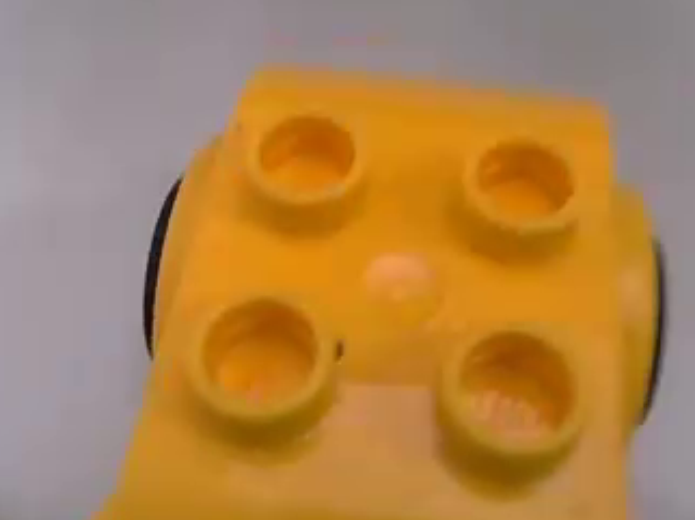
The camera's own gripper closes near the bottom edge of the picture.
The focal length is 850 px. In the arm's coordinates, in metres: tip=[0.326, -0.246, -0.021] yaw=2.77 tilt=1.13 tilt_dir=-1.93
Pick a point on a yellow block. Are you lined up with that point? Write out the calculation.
Yellow block: pixel (370, 501)
Spot straight below the gripper: (389, 497)
Error right in the picture ~ -0.001 m
Error up in the picture ~ -0.010 m
Picture right, in the arm's axes = (cos(yaw), sin(yaw)) = (cos(2.77), sin(2.77)) = (-0.932, 0.363)
Picture up, in the arm's axes = (-sin(yaw), cos(yaw)) = (-0.363, -0.932)
Move = error right * picture right + error up * picture up = -0.001 * (-0.932, 0.363) + (-0.010) * (-0.363, -0.932) = (0.005, 0.009) m
New position = tip + move = (0.326, -0.246) + (0.005, 0.009) = (0.331, -0.237) m
Distance to move = sqrt(0.005**2 + 0.009**2) = 0.010 m
Lined up (within 0.02 m)? 0.010 < 0.02, so yes
